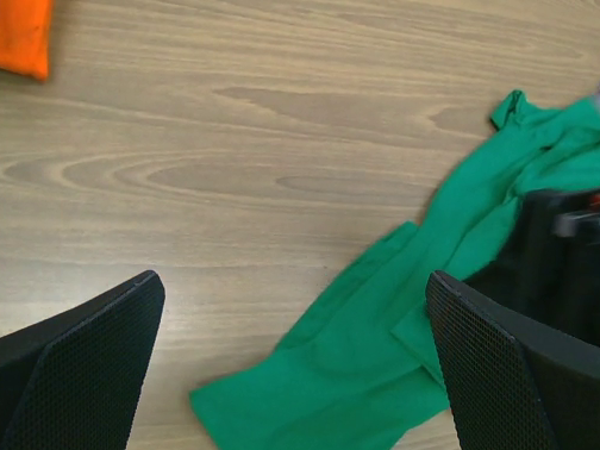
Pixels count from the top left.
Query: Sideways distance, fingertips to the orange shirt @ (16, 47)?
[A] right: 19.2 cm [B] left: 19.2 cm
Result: B
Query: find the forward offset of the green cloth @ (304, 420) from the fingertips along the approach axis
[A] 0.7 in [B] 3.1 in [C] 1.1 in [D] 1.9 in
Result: A
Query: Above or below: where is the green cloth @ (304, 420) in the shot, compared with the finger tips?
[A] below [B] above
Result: A
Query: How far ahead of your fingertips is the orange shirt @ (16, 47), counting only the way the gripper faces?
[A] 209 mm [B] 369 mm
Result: A
